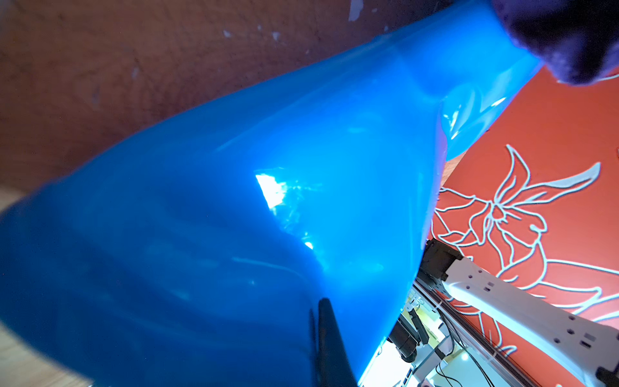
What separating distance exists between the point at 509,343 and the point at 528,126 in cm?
55.5

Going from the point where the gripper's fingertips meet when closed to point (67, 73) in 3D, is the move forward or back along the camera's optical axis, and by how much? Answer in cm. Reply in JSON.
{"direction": "back", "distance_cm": 3.2}

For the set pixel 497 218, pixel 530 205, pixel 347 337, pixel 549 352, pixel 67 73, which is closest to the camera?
pixel 67 73

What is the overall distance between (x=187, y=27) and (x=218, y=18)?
11mm

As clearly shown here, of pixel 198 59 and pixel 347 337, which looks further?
pixel 347 337

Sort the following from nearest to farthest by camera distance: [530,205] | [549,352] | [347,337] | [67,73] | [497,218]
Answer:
[67,73] → [347,337] → [549,352] → [530,205] → [497,218]

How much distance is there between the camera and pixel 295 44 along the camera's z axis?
3.85 inches

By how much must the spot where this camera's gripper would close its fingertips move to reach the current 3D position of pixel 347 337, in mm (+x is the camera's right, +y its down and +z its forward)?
(19, 25, 21)

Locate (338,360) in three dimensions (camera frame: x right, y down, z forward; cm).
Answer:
(0.8, 4.8, 6.4)

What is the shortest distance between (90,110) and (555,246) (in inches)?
31.09

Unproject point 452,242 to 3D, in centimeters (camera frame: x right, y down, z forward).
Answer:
(43.1, 15.9, 67.1)

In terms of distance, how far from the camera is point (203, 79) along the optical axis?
0.085 meters

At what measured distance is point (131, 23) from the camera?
6.5cm

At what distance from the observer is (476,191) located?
0.599 metres

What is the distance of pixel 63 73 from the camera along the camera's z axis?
6.2cm

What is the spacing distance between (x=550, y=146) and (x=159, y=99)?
0.711 m

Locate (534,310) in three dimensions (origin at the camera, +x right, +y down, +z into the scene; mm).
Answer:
(349, 182, 342)

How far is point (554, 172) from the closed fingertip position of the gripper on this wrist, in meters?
0.671

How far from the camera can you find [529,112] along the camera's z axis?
0.490 m

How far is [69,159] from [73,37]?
3.6 centimetres

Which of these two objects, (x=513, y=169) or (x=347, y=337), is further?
(x=513, y=169)

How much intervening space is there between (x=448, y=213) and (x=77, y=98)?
775 mm

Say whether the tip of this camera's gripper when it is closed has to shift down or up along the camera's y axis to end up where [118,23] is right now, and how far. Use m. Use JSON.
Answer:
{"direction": "up", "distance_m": 0.096}

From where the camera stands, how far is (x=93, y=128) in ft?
0.239

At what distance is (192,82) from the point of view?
0.272 feet

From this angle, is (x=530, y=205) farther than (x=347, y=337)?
Yes

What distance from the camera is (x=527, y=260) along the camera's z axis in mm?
547
